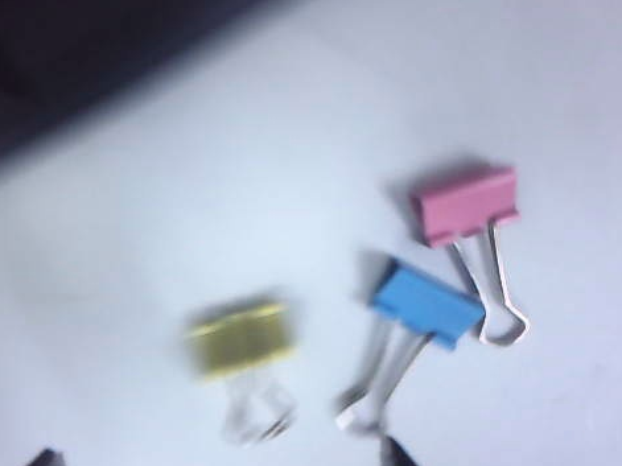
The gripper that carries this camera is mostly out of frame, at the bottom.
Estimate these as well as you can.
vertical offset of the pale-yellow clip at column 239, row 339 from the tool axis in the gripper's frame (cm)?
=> down 3cm
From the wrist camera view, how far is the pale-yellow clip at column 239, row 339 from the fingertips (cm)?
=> about 7cm
